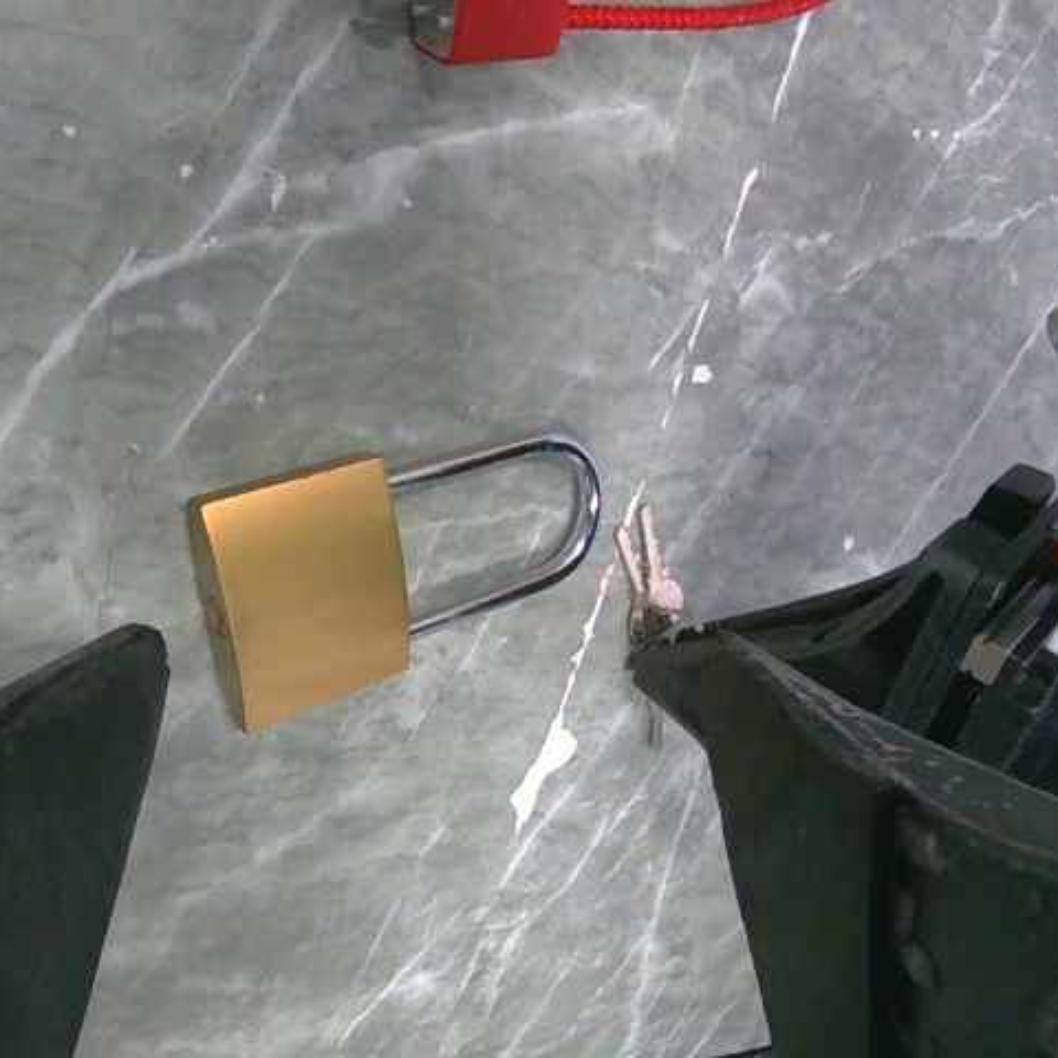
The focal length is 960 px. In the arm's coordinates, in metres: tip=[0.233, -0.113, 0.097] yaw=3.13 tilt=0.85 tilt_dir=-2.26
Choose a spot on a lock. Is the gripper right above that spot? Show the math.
Lock: at (298, 563)
Going straight down, the gripper lands at: (247, 543)
Offset right in the picture ≈ 0.011 m
Offset up in the picture ≈ -0.007 m
Picture right, in the arm's axes = (cos(yaw), sin(yaw)) = (cos(3.13), sin(3.13)) = (-1.000, 0.012)
Picture up, in the arm's axes = (-sin(yaw), cos(yaw)) = (-0.012, -1.000)
Move = offset right × picture right + offset up × picture up = 0.011 × (-1.000, 0.012) + (-0.007) × (-0.012, -1.000) = (-0.011, 0.007) m
Goal = tip + move = (0.233, -0.113) + (-0.011, 0.007) = (0.222, -0.106) m
Distance to move = √((-0.011)² + 0.007²) = 0.013 m
Lined up (within 0.02 m)? 0.013 < 0.02, so yes
